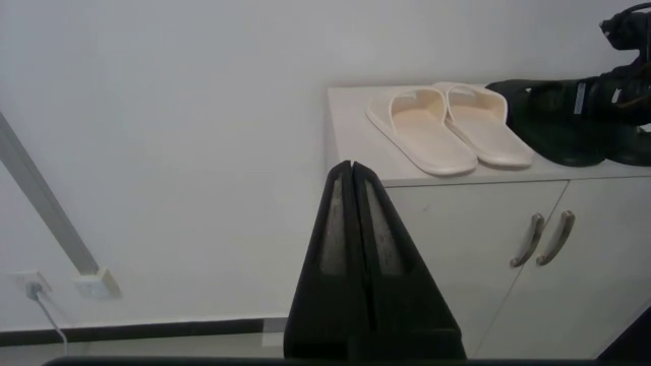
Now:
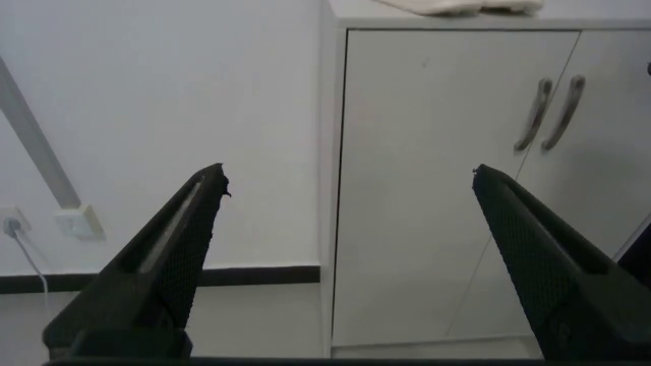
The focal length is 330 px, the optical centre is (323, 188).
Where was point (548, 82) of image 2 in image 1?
[540, 217]
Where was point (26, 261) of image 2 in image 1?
[46, 318]
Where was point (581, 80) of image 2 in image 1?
[571, 215]
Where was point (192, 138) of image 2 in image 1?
[204, 214]
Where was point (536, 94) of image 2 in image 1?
[529, 225]
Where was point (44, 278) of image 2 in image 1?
[61, 331]
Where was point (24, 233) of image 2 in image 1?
[45, 294]
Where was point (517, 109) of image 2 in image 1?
[511, 237]
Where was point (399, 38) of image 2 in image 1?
[402, 196]
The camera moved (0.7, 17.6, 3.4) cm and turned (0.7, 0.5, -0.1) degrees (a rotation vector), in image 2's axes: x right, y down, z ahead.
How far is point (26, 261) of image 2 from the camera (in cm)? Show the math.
In image 1: (46, 318)
Lens distortion: small
With the camera's turn undone = (46, 318) rotated by (-0.7, -0.5, 0.1) degrees = (39, 323)
Shift in y = 323 - 261 = 62 px
Pixels from centre = 323 - 188 = 135 px
Depth = (focal length * move down - pixels from centre * move ahead) / shift = (330 * 17.6 - 135 * 3.4) / 62 = (5808 - 459) / 62 = 5349 / 62 = 86.3 cm
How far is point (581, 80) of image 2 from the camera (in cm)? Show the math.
In image 1: (571, 215)
Lens distortion: too large to triangulate
Depth ~ 39.8 cm
